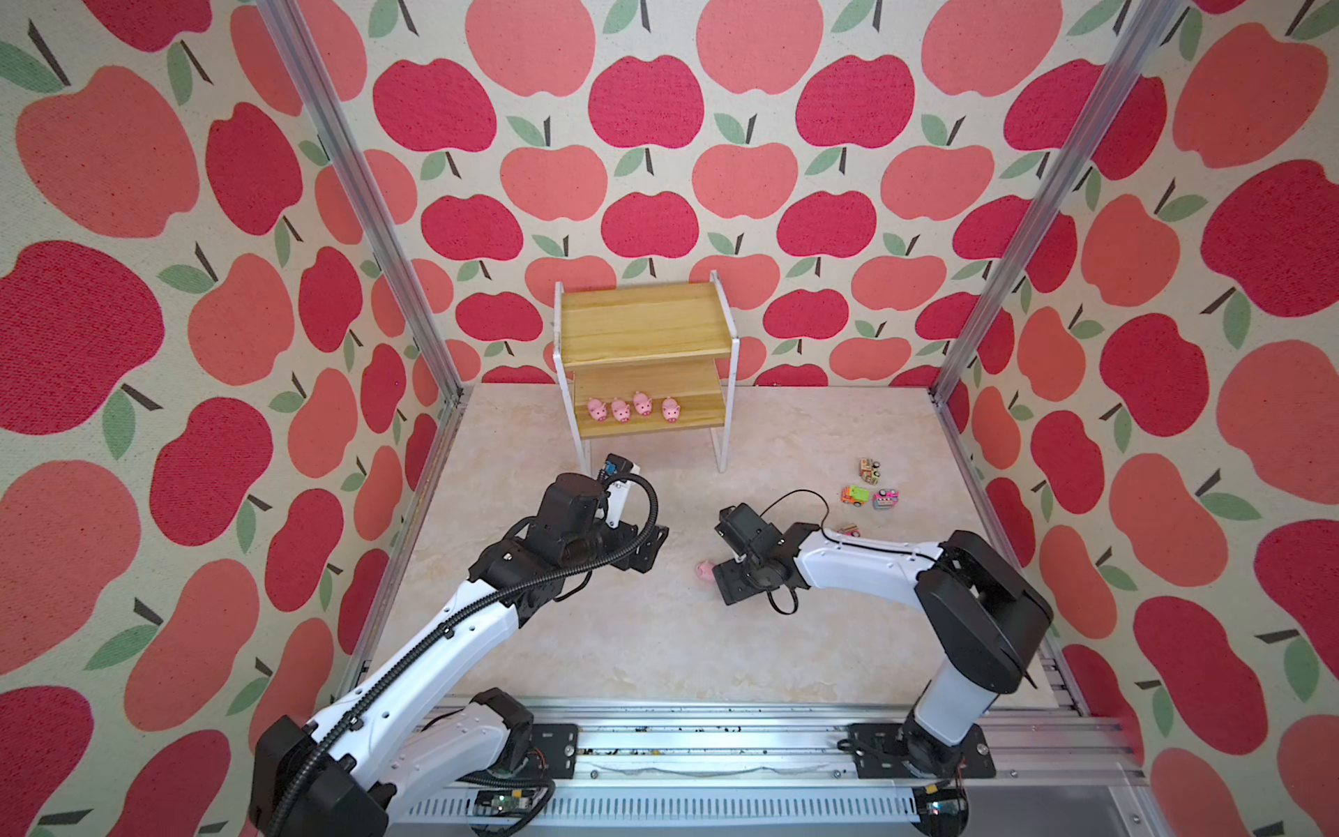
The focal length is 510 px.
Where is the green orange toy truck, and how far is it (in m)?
(856, 496), 1.014 m
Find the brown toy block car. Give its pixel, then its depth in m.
(870, 470), 1.056 m
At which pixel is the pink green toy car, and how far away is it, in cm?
(883, 501), 100.8 cm
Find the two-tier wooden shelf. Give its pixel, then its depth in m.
(654, 358), 0.817 m
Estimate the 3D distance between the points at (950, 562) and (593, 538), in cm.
40.4
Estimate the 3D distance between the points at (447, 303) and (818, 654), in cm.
99.5
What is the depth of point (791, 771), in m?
0.741
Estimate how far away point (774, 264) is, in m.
1.037
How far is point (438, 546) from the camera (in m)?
0.970
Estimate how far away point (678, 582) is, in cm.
92.6
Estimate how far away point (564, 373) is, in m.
0.809
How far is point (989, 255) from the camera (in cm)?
100.8
